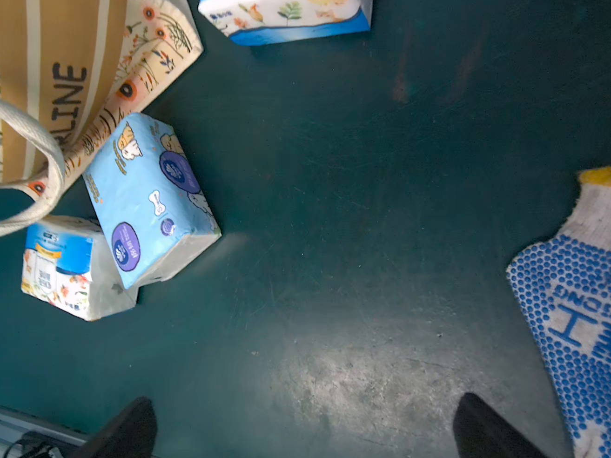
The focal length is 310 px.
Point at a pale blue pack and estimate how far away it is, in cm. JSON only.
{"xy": [150, 203], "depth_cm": 29.8}
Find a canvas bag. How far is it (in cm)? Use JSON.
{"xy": [1, 69], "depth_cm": 25.5}
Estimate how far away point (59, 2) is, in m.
0.259
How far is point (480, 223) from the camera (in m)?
0.226
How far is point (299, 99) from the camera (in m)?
0.291
